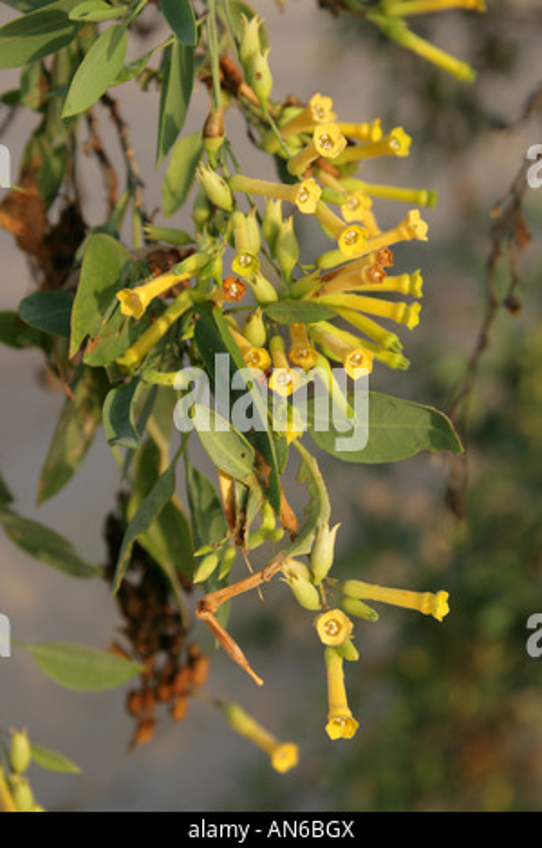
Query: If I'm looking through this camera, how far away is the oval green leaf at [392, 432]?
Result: Maybe 50.7 cm.
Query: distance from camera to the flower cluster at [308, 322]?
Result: 48.0 cm from the camera.
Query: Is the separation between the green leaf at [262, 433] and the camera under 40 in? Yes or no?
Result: Yes.
